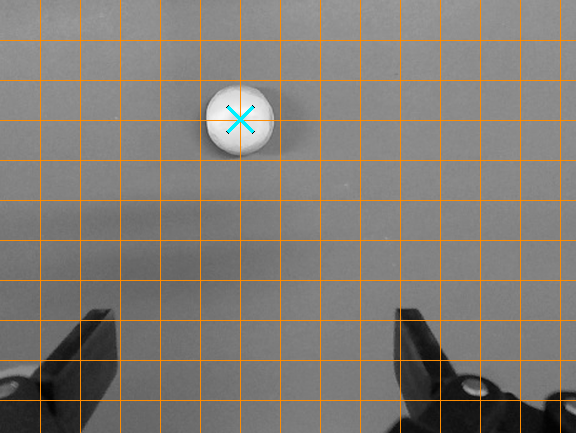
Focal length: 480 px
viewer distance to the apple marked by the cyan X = 50.0 cm
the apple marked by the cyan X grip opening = 7.4 cm
